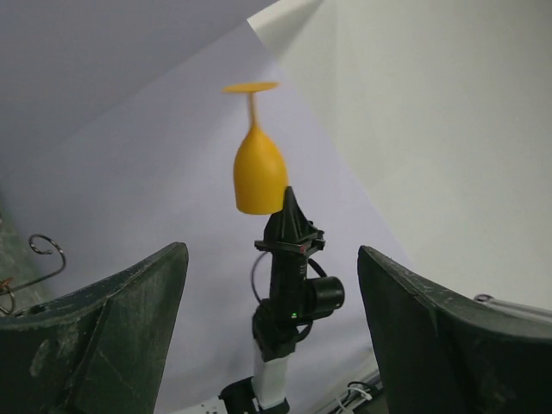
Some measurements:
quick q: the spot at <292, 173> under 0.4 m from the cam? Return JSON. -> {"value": false}
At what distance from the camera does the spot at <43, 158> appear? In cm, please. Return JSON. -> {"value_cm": 98.3}
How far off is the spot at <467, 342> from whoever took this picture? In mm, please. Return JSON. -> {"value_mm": 60}
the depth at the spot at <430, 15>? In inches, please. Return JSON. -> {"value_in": 42.0}
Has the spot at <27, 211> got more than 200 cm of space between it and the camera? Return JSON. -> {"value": false}
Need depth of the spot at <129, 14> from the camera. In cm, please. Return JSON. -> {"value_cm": 76.6}
